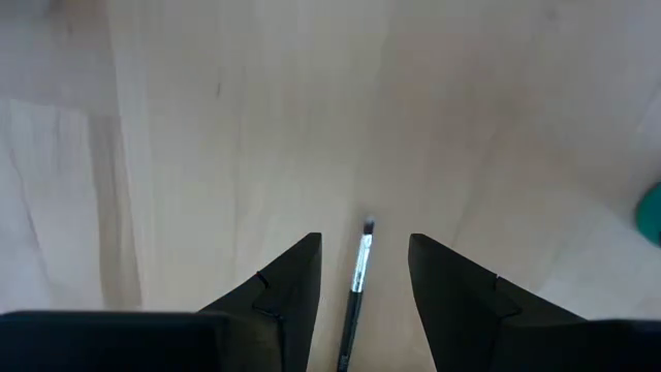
Prompt: Tell me the distance from the viewpoint to point (x=596, y=43). Give it in m.
Response: 0.109 metres

Prompt: Could you estimate how far point (x=581, y=121) is from the camera (m)?
Response: 0.120 metres

Prompt: For this image, determine the depth of point (x=574, y=89). Give it in m.
Response: 0.116 metres

Prompt: How far does point (x=9, y=190) sit from point (x=558, y=166) (m)?
Response: 0.229 metres

Prompt: What distance separates point (x=332, y=188) from the camera (m)?
Response: 0.137 metres

Prompt: Going by depth from the camera, is point (x=558, y=166) the nearer one relative to point (x=522, y=305)? Yes or no?
Response: no

Prompt: Along the viewing direction, how far away is point (x=9, y=190) (m)?
Response: 0.145 metres

